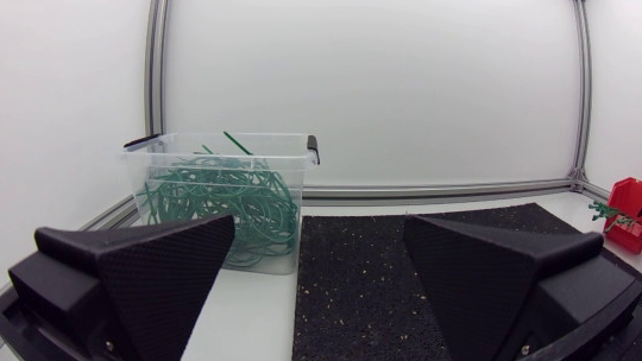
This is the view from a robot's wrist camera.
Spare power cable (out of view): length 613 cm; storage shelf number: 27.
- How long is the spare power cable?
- 613 cm
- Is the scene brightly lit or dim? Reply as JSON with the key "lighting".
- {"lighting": "bright"}
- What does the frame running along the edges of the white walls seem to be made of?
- It seems to be made of metal, probably aluminium.
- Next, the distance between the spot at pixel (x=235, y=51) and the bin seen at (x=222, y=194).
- 40.2 centimeters
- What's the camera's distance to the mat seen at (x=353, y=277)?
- 34.8 centimeters
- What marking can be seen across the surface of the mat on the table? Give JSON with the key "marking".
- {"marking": "small light specks"}
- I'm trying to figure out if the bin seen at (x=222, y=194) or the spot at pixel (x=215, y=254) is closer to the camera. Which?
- The spot at pixel (x=215, y=254)
